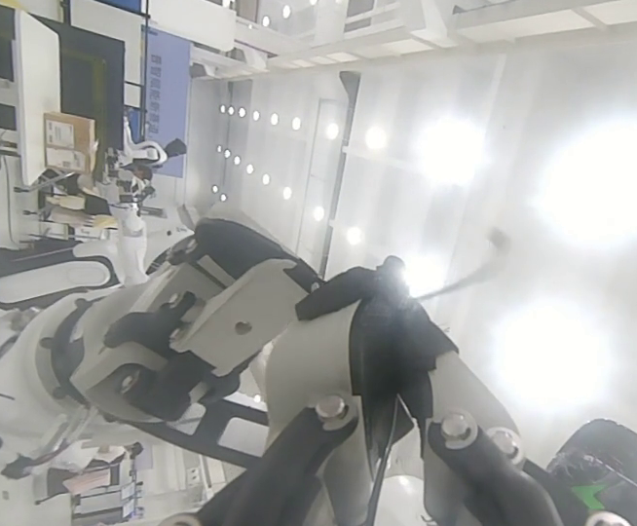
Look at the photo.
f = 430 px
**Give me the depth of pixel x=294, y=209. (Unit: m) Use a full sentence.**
The camera sees pixel x=294, y=209 at a depth of 7.501 m.

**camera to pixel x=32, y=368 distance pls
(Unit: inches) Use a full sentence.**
Pixel x=32, y=368 has a depth from the camera of 9.6 in.

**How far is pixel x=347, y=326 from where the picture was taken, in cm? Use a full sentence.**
Measured from the camera, pixel x=347, y=326 is 10.7 cm away.

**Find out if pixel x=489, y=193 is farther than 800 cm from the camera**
No

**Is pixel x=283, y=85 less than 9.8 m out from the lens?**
Yes

